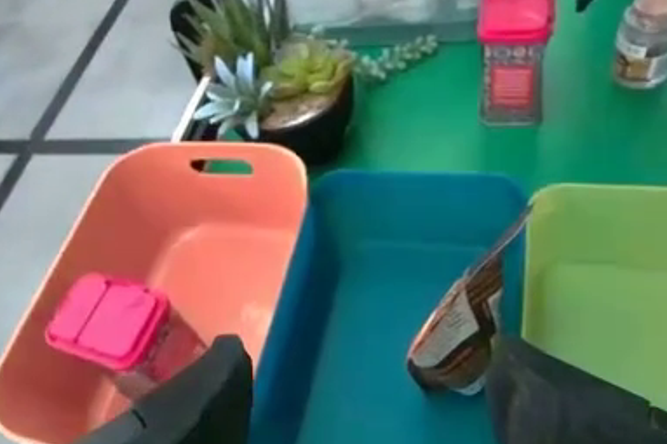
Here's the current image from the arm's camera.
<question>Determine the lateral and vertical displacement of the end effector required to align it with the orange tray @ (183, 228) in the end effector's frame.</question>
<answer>11.1 cm to the left, 6.4 cm down</answer>
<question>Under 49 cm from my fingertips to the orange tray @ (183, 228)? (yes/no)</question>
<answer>Yes</answer>
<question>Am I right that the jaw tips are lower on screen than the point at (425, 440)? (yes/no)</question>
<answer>No</answer>
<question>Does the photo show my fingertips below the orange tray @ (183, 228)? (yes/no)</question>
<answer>Yes</answer>
